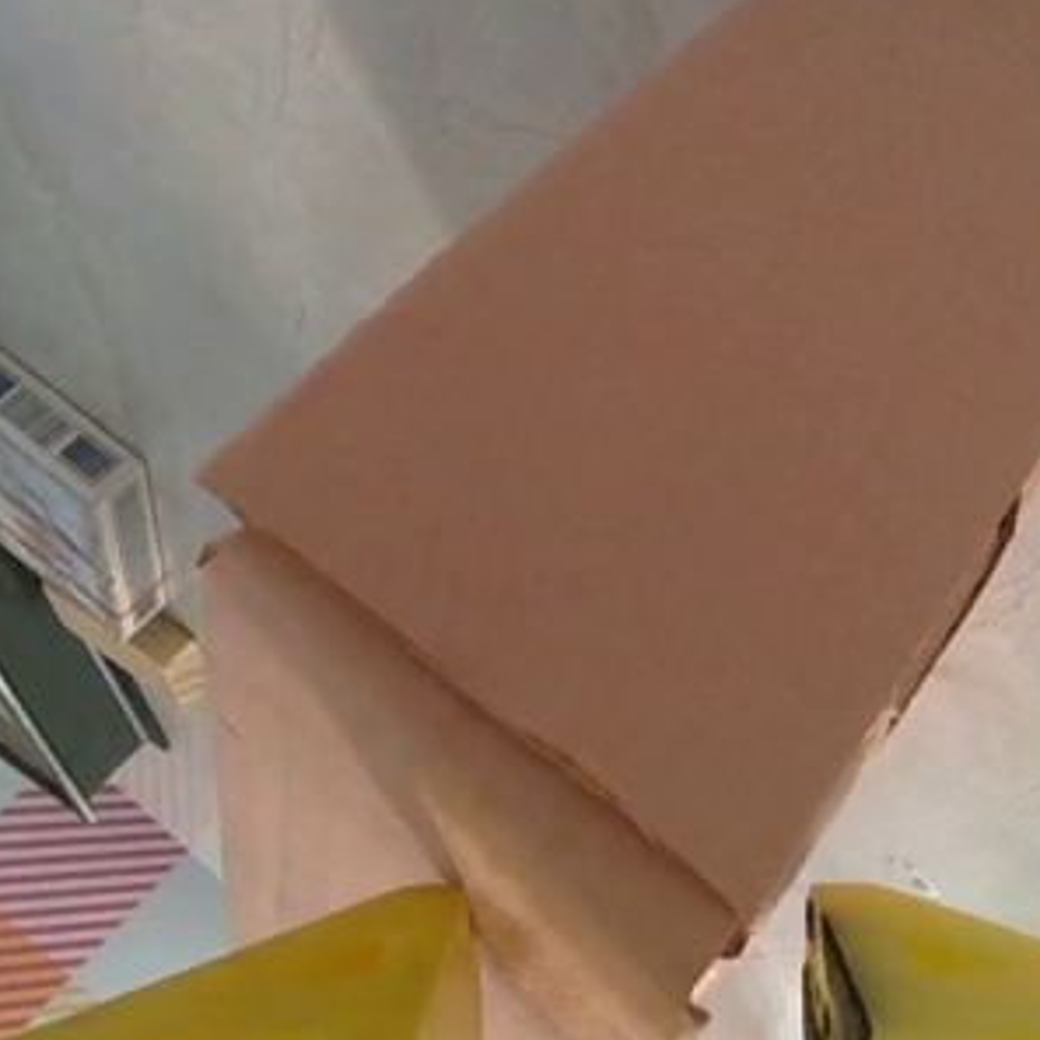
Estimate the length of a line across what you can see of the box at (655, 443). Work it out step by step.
Physical span ≈ 4.5 cm
Opposite edges: (410, 283), (946, 633)
Span in pixels = √((946 − 410)² + (633 − 283)²) = 640 px
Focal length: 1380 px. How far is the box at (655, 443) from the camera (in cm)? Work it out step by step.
Depth = focal length × physical span / span in pixels = 1380 × 4.5 / 640 = 9.7 cm
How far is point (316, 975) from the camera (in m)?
0.076
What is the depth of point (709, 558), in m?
0.090
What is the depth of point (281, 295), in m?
0.271
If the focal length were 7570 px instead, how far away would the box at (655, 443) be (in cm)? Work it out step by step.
Depth = focal length × physical span / span in pixels = 7570 × 4.5 / 640 = 53.2 cm
